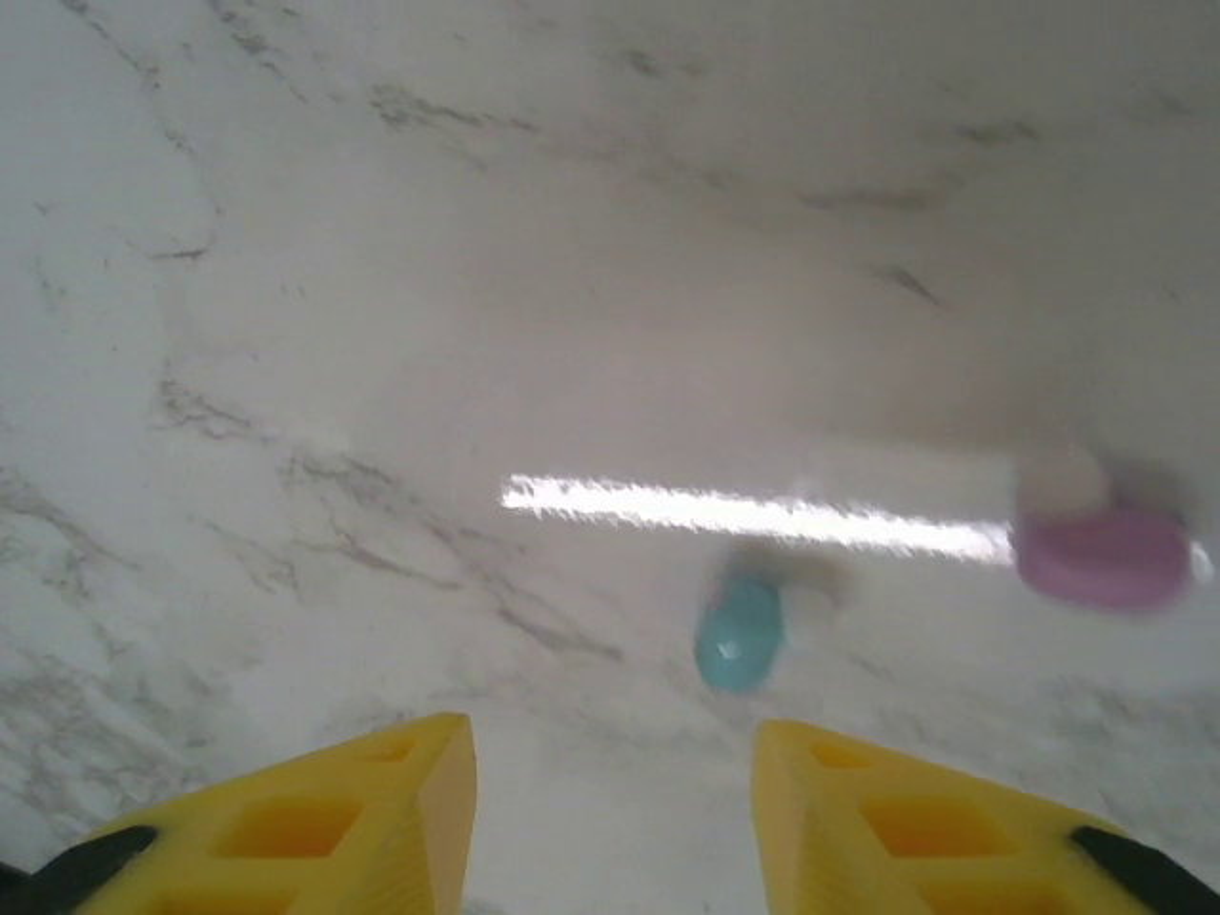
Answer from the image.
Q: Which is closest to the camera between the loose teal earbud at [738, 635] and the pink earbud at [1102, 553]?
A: the pink earbud
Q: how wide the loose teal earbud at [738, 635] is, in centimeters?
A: about 1.5 centimeters
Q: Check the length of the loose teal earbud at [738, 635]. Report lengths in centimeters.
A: about 2.3 centimeters
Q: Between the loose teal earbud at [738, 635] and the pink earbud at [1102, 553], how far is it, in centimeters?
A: about 5.7 centimeters
